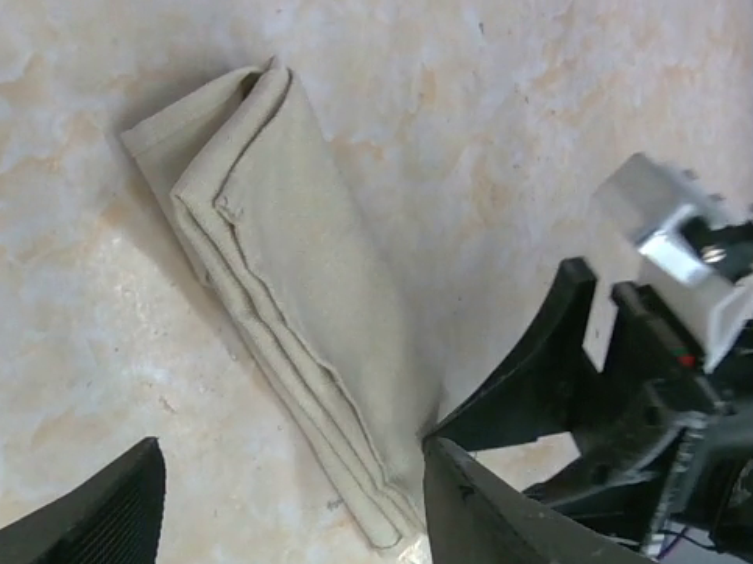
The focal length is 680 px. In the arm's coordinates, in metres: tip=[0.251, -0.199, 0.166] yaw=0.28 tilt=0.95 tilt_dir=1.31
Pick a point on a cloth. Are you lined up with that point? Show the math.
Cloth: at (231, 151)
Where the gripper would land if lowered vertically: (74, 388)
Gap right in the image ≈ 0.053 m
Gap up in the image ≈ 0.094 m
Image right, in the arm's axes = (cos(yaw), sin(yaw)) = (cos(0.28), sin(0.28)) = (0.961, 0.276)
Image up, in the arm's axes = (-sin(yaw), cos(yaw)) = (-0.276, 0.961)
Move = gap right × image right + gap up × image up = 0.053 × (0.961, 0.276) + 0.094 × (-0.276, 0.961) = (0.025, 0.105) m
Goal = tip + move = (0.251, -0.199) + (0.025, 0.105) = (0.276, -0.094) m
Length of the move = √(0.025² + 0.105²) = 0.108 m
Lined up (within 0.02 m)? 0.108 ≥ 0.02, so no
